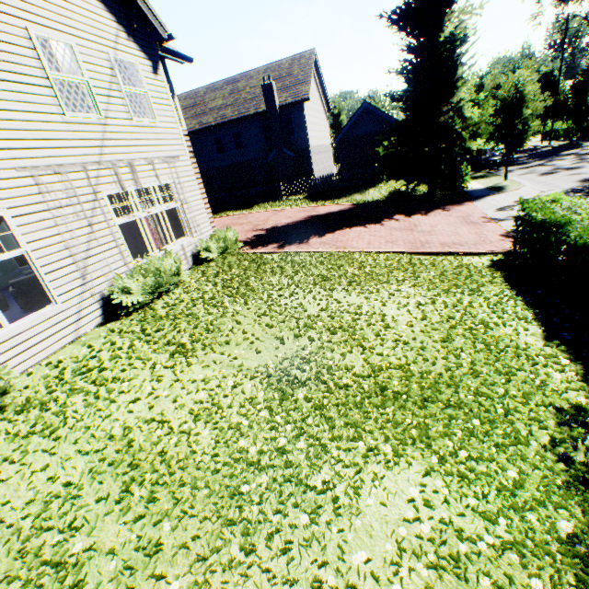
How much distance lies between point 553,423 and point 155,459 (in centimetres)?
537

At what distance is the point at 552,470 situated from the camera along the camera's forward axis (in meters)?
3.39

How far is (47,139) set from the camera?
6199 mm

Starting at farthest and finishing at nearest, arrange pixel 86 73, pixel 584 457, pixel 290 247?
pixel 290 247
pixel 86 73
pixel 584 457

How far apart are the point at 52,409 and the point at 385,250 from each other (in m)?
9.96

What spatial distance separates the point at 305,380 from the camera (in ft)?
16.1

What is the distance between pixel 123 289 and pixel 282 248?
6.50 m

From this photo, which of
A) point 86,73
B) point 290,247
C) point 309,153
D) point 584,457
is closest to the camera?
point 584,457

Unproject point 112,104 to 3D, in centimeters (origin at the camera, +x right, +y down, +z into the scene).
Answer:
(-475, -496, 769)

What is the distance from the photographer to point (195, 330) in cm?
632

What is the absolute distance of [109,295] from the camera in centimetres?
734

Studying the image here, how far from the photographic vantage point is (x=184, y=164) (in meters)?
10.2

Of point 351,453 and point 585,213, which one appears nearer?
point 351,453

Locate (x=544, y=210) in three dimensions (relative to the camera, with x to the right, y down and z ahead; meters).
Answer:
(6.51, -2.19, 7.68)

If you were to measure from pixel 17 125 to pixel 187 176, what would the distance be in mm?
4957

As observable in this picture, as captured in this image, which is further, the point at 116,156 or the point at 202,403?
the point at 116,156

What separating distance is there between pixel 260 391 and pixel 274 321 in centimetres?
223

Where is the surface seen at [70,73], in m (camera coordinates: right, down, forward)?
(-7.57, -7.47, 9.95)

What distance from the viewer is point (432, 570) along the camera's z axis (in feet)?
8.86

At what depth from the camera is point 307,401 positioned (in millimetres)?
4562

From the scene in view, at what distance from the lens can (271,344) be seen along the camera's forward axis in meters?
5.98

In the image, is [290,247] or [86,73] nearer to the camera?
[86,73]

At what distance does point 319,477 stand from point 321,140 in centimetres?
3180
